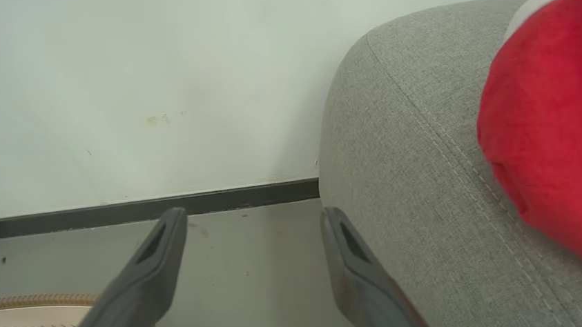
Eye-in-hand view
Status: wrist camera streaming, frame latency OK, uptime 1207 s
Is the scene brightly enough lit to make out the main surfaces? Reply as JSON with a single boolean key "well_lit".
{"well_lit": true}
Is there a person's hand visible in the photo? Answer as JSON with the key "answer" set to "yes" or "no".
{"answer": "no"}
Report the depth value at the dark skirting strip near <134, 209>. Measure in centimeters. Number only.
60.1
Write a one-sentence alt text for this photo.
A gripper's two dark fingers point towards a pale wall and grey floor, beside grey upholstered furniture with a red plush-looking object on it.
Distance of the pale wall near <101, 58> from the lens? Measure in centimeters. Number only.
44.2
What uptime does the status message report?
1207 s
How far off is pixel <348, 60> from whoever took this picture? Measure in centimeters. Number only.
38.7
